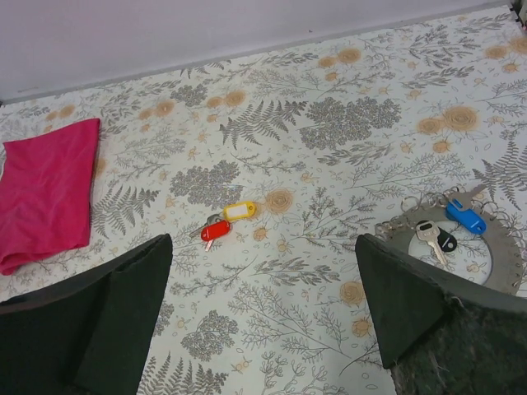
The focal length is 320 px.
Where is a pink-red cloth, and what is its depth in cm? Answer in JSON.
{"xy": [48, 168], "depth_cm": 60.5}
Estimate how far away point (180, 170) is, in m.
0.54
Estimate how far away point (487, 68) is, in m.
0.48
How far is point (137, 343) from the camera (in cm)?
10.9
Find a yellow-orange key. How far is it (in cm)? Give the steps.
Location: (245, 209)
Endpoints: (223, 215), (255, 207)
Span in the image = sqrt((255 - 223)^2 + (215 - 207)^2) = 33 px
True span ≈ 4.9 cm
Depth = focal length * true span / span in the image = 320 * 4.9 / 33 = 47.5 cm
